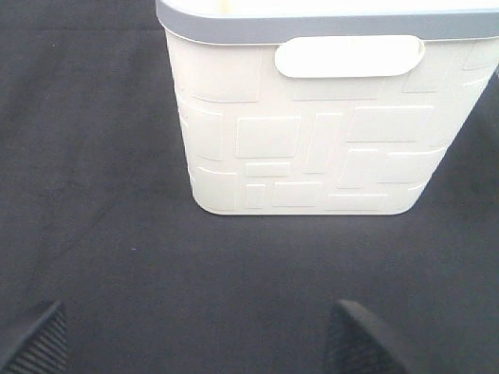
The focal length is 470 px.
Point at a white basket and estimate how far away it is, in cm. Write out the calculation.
Location: (319, 124)
Opposite edges: (177, 107), (472, 107)
Size in the image = 472 − 177 = 295 px
True size ≈ 22.3 cm
Depth = focal length × true size ÷ size in the image = 470 × 22.3 ÷ 295 = 35.5 cm
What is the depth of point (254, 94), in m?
0.346
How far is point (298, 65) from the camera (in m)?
0.323
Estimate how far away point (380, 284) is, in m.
0.425
